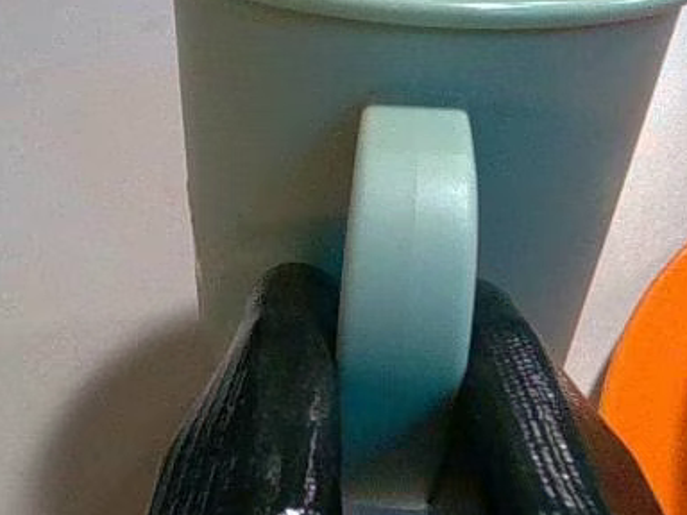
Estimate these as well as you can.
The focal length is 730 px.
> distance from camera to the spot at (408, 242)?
7.0cm
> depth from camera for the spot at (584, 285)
12.4cm
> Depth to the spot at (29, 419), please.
15.0cm
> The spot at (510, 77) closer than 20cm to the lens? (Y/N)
Y
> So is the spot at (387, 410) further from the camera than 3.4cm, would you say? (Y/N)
Y
